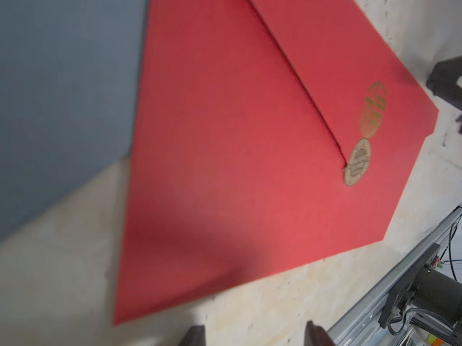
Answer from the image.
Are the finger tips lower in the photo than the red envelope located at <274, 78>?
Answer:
yes
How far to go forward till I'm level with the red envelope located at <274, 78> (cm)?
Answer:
about 2.1 cm
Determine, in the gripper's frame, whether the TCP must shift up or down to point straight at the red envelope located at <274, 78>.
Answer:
up
